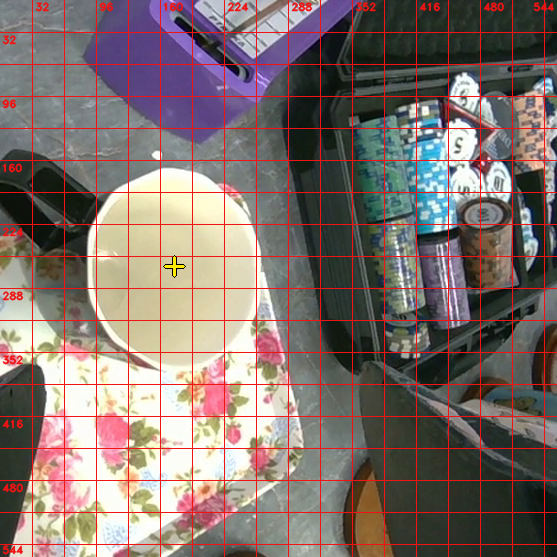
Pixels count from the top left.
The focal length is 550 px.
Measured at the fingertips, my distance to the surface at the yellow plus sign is 4.1 inches.
